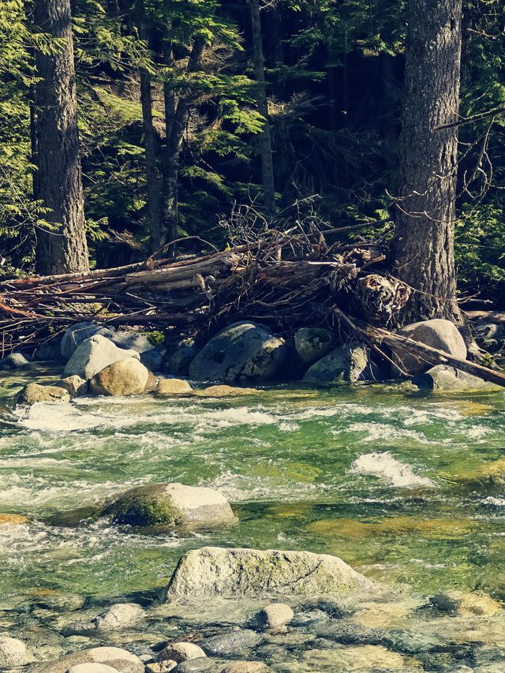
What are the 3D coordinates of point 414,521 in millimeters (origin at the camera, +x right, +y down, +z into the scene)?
(1180, 1349, 6223)

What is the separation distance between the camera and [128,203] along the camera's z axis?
1886 cm

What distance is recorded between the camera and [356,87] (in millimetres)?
23391

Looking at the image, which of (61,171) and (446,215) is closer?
(446,215)

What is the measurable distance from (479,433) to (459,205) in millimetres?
10293

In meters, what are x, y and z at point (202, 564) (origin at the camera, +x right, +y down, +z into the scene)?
(-0.30, 1.36, 5.11)

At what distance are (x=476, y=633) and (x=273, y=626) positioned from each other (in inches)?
41.3

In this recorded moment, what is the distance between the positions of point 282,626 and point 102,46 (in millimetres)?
15067

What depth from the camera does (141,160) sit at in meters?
19.5

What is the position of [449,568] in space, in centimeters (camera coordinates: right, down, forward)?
(123, 145, 534)

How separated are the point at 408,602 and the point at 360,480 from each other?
256cm

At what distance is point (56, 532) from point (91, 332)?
25.2ft

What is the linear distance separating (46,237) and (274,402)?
697 centimetres

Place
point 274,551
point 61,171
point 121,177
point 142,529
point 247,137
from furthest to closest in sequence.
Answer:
point 247,137
point 121,177
point 61,171
point 142,529
point 274,551

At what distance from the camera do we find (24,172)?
16.0 metres

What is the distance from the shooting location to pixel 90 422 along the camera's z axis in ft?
31.6

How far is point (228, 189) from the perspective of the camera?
63.9 feet

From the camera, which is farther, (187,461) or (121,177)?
(121,177)

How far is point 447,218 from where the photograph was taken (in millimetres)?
12539

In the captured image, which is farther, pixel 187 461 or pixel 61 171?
pixel 61 171

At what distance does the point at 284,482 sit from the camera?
742 cm

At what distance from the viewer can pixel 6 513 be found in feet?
21.7

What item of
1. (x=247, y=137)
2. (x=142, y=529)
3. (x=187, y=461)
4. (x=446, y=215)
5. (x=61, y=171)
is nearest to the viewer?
(x=142, y=529)
